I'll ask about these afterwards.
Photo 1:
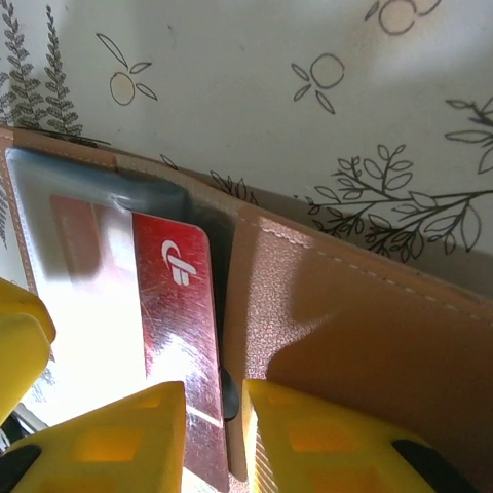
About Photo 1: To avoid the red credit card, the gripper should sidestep right.
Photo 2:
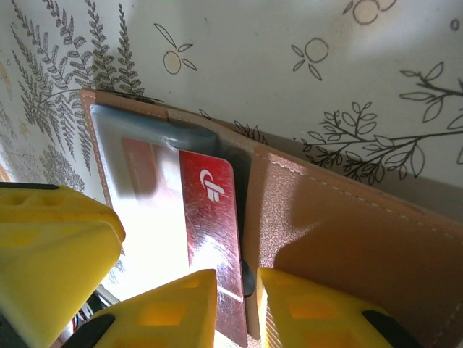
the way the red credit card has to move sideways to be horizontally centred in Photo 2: right.
